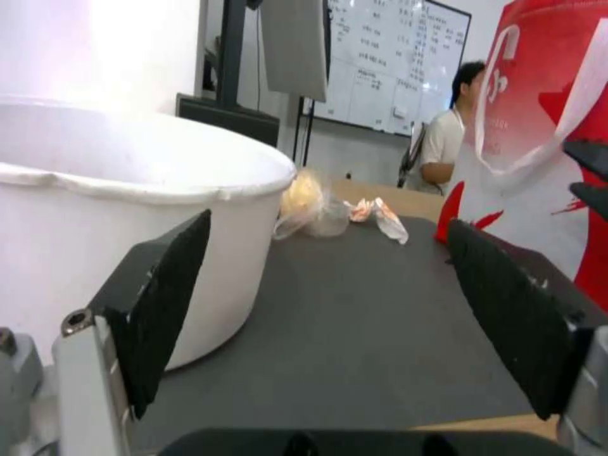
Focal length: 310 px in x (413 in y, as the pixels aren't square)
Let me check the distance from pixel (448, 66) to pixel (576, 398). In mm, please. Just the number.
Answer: 3512
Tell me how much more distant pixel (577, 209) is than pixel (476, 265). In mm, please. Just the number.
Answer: 230
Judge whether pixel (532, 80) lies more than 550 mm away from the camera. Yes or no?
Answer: No.
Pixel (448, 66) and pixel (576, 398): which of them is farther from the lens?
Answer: pixel (448, 66)
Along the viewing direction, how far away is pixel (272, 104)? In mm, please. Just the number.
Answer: 2856
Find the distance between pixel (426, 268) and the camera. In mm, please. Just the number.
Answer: 414
